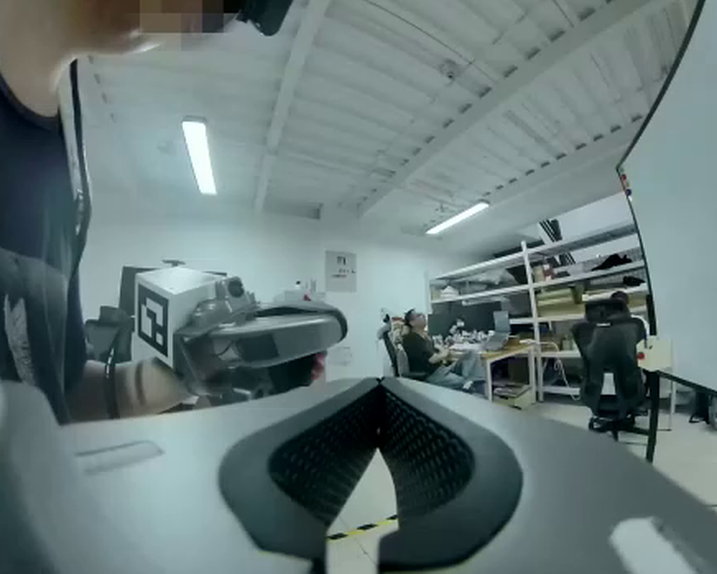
(1) How much deeper does pixel (451,331) sit in the image than pixel (352,171)?
Solution: 0.45 m
(2) How far is pixel (365,140) from me, looking through this camera?
Solution: 2.17 m
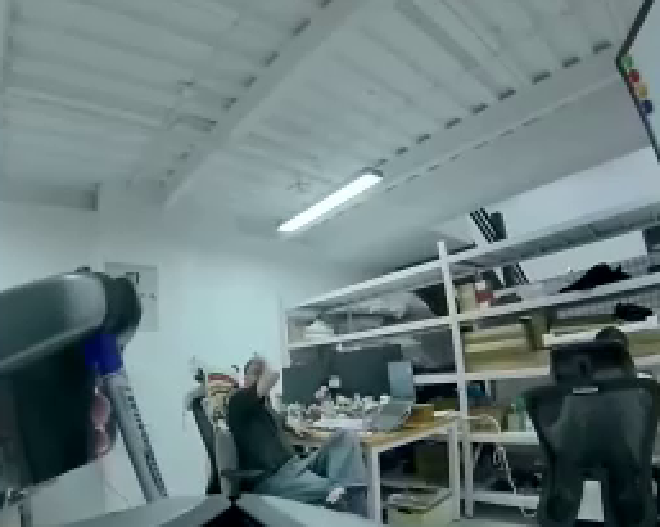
(3) How much deeper does pixel (535,212) sit in the image than pixel (558,60)?
Solution: 2.51 m
(4) How far is pixel (201,60) from me, looking through this camera?
Solution: 1.97 m
